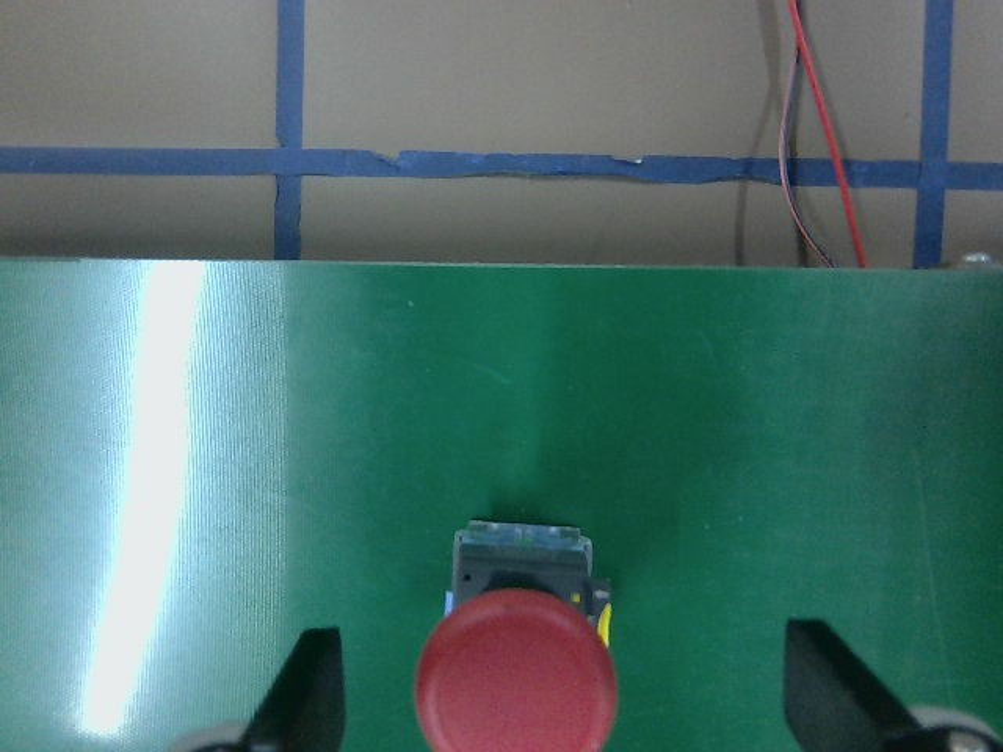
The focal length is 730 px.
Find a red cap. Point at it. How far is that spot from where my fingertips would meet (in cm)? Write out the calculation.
Where the fingertips would meet: at (558, 638), depth ≈ 16.0 cm
Red cap: at (517, 677), depth ≈ 15.5 cm
Ahead = object depth − fingertip depth = 15.5 − 16.0 = -0.5 cm
Right of the fingertips ≈ -0.9 cm
Down from the fingertips ≈ 0.7 cm
Total distance = √(ahead² + right² + down²) = √((-0.5)² + (-0.9)² + 0.7²) = 1.2 cm
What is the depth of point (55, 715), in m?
0.216
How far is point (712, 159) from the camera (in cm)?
26.5
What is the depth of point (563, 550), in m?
0.199
